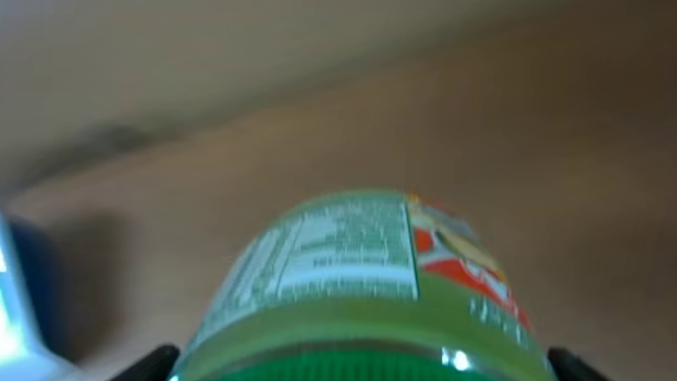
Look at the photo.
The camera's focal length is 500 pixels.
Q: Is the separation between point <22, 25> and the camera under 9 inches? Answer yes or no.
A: No.
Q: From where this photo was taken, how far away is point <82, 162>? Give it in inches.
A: 17
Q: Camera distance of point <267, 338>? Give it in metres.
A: 0.07
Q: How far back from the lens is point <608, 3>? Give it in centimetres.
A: 44
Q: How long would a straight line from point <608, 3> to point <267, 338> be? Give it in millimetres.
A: 489
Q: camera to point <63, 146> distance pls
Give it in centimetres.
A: 41
